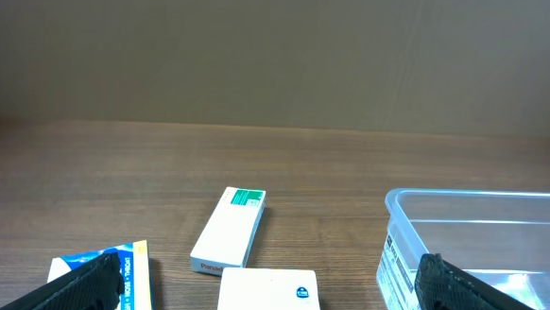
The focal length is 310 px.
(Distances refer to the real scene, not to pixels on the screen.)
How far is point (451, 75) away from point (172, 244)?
57.2 cm

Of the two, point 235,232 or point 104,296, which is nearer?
point 104,296

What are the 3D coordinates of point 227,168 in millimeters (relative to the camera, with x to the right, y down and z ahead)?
(-74, 21, 473)

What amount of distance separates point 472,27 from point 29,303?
67.6 centimetres

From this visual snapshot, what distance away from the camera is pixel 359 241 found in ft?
1.16

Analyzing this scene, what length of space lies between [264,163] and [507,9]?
1.621 ft

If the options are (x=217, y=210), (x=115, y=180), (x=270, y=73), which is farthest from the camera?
(x=270, y=73)

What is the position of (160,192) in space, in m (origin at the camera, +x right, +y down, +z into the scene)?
(-0.155, 0.051, 0.411)

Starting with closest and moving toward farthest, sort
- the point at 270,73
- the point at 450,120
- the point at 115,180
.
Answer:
the point at 115,180 < the point at 270,73 < the point at 450,120

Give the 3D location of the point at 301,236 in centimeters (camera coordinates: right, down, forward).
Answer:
(3.1, 9.4, 35.3)

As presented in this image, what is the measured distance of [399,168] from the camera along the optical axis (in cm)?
50.9

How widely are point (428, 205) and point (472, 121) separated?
46.2 centimetres

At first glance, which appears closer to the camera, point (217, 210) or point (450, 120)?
point (217, 210)

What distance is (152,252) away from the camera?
1.038ft

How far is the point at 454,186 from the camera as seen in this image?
1.553ft

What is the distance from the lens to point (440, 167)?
522 mm

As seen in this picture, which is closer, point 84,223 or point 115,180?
point 84,223

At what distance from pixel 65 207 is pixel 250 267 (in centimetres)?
24.7

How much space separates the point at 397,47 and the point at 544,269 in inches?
15.63

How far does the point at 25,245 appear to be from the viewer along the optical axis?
12.35 inches

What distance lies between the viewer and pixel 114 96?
23.00 inches

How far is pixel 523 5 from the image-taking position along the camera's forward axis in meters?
0.53

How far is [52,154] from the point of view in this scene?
18.88 inches
